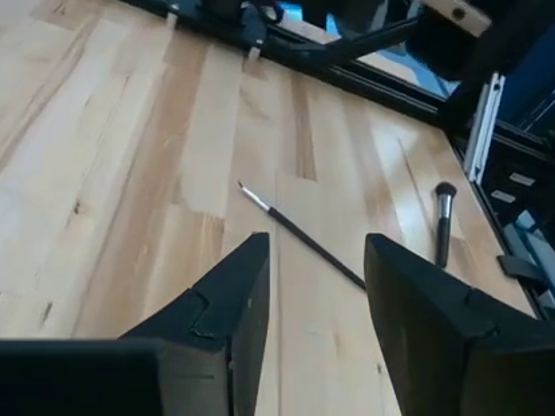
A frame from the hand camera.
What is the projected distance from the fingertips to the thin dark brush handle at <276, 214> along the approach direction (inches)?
9.3 inches
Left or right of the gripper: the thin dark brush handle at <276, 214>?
left
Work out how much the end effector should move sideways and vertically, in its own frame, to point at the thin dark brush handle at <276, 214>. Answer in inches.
0.6 inches left, 3.8 inches down
